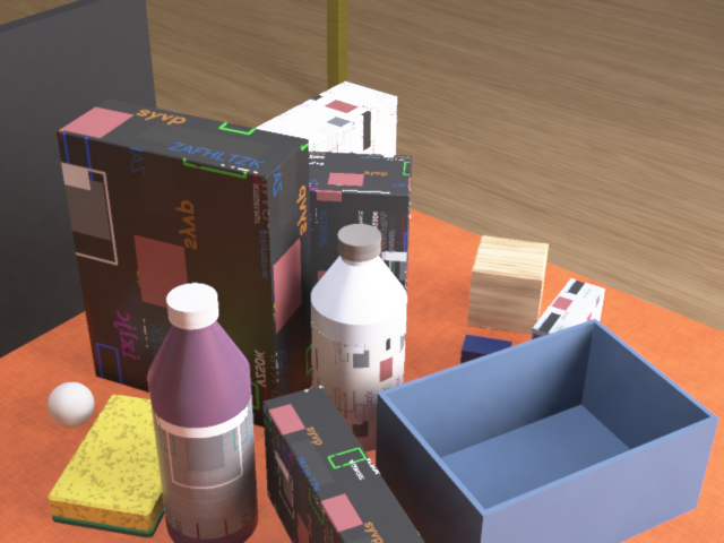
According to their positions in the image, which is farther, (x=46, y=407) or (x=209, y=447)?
(x=46, y=407)

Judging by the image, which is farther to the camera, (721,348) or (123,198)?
(721,348)

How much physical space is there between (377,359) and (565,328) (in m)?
0.147

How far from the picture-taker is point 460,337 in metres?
0.918

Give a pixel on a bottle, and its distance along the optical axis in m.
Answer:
(358, 330), 0.734 m

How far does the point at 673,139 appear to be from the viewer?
2.641 meters

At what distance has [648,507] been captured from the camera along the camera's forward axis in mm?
718

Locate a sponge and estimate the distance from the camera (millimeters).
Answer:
(113, 474), 738 millimeters

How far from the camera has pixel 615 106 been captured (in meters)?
2.805

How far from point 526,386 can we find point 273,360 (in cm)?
19.1

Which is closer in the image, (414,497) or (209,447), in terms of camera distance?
(209,447)

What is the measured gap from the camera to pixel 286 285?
2.505 feet

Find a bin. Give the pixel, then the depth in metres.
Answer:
(543, 439), 0.805 metres

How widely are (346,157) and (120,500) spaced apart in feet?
1.015

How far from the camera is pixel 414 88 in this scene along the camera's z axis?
2891mm

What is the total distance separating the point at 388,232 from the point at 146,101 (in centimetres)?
61.9

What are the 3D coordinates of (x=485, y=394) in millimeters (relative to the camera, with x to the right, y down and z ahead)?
(91, 90, 775)

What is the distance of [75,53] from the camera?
1.203 m

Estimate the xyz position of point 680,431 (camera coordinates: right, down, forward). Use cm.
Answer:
(20.9, 10.5, 69.4)

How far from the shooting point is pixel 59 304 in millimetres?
1320
